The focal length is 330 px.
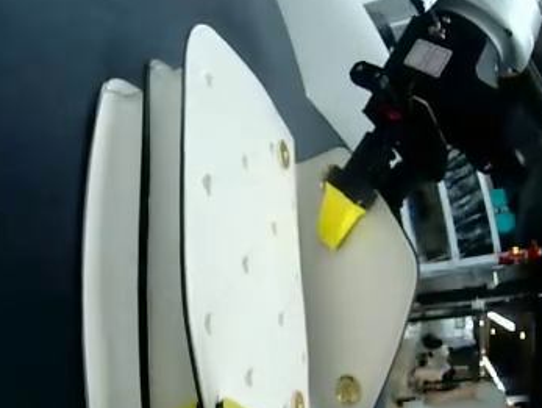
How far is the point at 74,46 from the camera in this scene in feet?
0.469

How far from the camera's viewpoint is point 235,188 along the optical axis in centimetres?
13.8

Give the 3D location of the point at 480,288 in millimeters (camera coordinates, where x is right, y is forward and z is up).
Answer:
(1445, 1881, -461)

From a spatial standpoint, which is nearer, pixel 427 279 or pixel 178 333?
pixel 178 333

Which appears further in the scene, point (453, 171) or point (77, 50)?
point (453, 171)

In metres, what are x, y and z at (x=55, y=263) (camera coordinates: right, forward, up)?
(-0.084, 0.109, -0.020)

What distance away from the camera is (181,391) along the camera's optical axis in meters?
0.093

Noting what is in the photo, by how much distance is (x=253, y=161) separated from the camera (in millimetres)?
161

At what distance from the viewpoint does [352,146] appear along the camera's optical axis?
63.9 cm

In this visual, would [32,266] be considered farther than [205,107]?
No

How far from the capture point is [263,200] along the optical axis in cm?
16.1

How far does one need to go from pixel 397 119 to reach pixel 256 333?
0.156 meters

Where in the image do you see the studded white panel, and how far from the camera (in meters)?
(238,247), 0.129 meters

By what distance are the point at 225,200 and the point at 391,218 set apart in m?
0.128

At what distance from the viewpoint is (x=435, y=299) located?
214.7cm

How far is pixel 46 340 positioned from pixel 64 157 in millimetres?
79

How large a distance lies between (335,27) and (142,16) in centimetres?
38.3

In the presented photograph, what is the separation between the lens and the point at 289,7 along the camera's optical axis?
0.545 meters
